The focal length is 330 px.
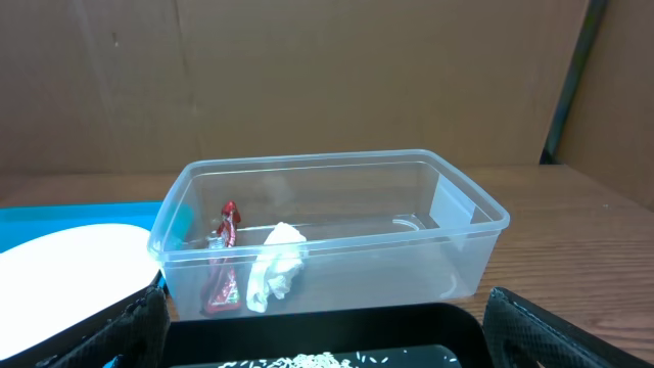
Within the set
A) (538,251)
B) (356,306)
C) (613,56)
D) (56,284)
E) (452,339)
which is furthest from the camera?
(613,56)

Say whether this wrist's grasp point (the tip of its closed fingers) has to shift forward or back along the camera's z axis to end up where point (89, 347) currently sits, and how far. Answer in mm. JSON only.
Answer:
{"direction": "back", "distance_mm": 30}

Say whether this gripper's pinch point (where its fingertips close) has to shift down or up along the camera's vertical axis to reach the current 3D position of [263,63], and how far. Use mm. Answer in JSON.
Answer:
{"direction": "up", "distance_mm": 234}

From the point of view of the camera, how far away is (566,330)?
2.63 inches

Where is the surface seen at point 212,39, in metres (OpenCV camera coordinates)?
(-0.180, -0.230, 0.530)

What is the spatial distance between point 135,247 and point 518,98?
67.8cm

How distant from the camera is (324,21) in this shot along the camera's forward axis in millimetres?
535

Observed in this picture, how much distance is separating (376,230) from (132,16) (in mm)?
490

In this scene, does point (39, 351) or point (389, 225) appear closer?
point (39, 351)

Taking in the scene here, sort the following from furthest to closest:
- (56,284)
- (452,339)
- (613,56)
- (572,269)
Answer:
(613,56) > (572,269) > (56,284) > (452,339)

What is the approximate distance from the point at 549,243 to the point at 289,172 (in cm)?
35.5

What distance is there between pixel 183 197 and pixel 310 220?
0.176m

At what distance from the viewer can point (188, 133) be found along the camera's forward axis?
595mm

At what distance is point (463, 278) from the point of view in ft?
1.095

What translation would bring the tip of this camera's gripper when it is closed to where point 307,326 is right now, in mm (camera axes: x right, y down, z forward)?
(-14, 83, 175)

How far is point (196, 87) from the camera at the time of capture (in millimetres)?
561

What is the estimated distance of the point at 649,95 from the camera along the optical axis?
1.686 ft

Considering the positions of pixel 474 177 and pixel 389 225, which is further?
pixel 474 177

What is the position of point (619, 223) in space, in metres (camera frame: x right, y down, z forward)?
(0.435, 0.060, 0.483)

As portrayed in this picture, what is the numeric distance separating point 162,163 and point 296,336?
0.471m

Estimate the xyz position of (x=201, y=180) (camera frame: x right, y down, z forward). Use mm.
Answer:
(-150, -3, 405)

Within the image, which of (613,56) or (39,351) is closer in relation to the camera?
(39,351)

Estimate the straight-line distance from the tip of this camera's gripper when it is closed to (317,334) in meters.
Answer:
0.201

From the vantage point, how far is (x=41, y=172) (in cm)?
60.4

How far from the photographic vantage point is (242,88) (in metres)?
0.569

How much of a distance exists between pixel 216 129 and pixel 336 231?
11.95 inches

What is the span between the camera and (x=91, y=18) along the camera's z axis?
50.1cm
